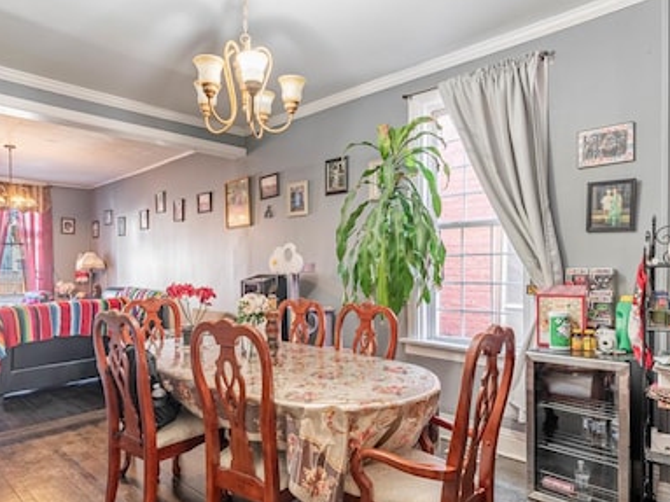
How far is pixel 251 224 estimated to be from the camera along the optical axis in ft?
17.4

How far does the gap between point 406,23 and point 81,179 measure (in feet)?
21.2

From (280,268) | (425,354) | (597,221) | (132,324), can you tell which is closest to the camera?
(132,324)

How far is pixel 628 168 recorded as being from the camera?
2.86 metres

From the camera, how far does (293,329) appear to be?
330cm

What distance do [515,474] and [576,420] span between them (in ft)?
1.72

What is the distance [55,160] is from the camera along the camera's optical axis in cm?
648

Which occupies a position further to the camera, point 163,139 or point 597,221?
point 163,139

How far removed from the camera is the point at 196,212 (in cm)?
618

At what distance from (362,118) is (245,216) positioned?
178cm

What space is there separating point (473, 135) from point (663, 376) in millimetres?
1798

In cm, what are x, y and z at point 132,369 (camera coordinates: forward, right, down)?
(224, -94, 55)

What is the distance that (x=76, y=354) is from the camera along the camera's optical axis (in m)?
4.65

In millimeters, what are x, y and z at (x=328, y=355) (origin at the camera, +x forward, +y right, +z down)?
(2647, -45, 563)

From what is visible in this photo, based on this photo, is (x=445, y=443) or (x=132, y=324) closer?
(x=132, y=324)

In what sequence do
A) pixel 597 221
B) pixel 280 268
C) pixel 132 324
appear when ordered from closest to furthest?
pixel 132 324, pixel 597 221, pixel 280 268

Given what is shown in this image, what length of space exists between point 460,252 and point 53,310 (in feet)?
12.0

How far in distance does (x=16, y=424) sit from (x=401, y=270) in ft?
10.4

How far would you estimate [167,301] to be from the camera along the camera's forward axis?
3284 mm

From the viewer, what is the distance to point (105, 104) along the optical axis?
4.26m

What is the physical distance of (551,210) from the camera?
311 cm

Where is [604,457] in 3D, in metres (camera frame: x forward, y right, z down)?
(2.48, 1.30, 1.01)
